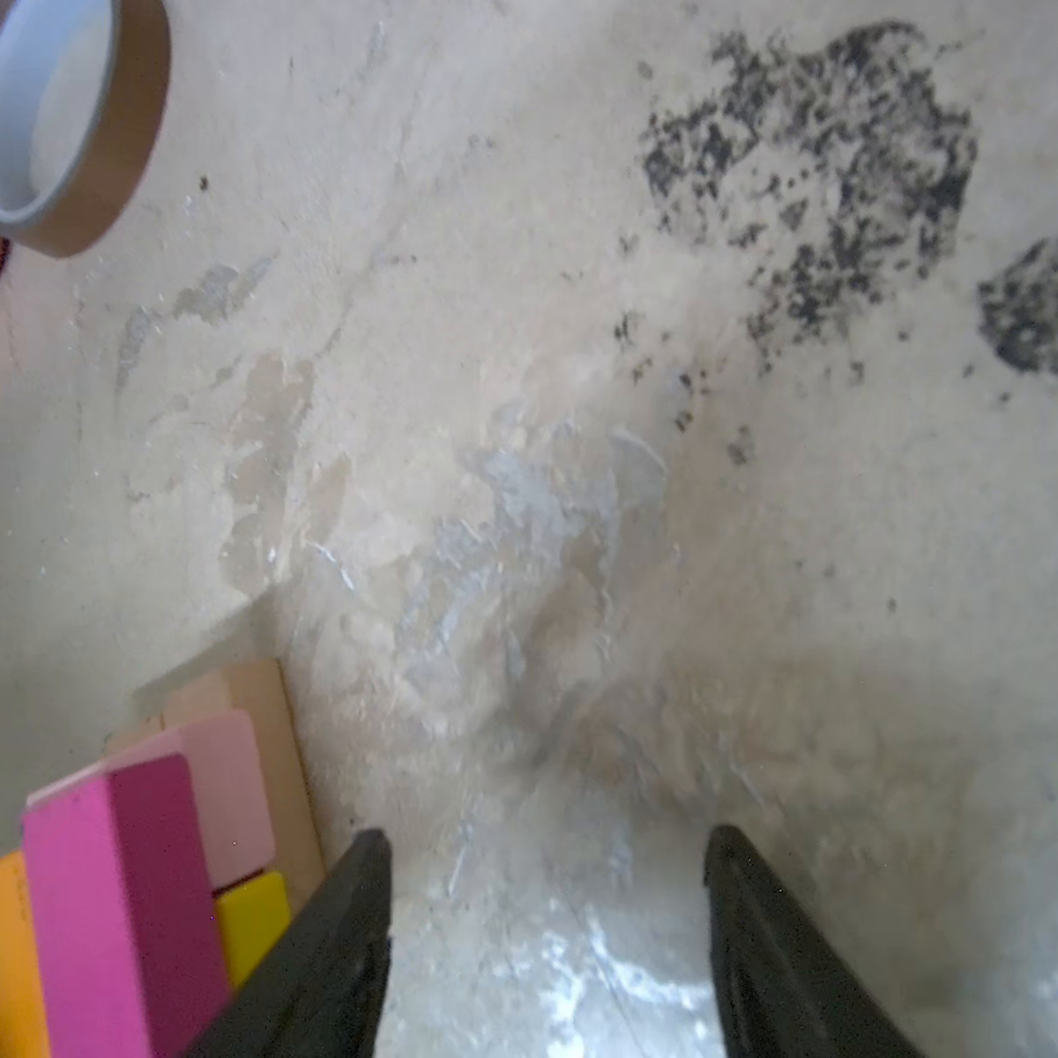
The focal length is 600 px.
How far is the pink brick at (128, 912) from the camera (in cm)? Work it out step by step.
Physical size ≈ 3.1 cm
Opposite edges: (34, 926), (212, 900)
Size in pixels = √((212 - 34)² + (926 - 900)²) = 180 px
Distance = focal length × physical size / size in pixels = 600 × 3.1 / 180 = 10.3 cm
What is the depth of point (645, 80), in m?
0.116
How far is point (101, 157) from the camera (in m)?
0.180
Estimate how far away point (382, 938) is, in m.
0.091
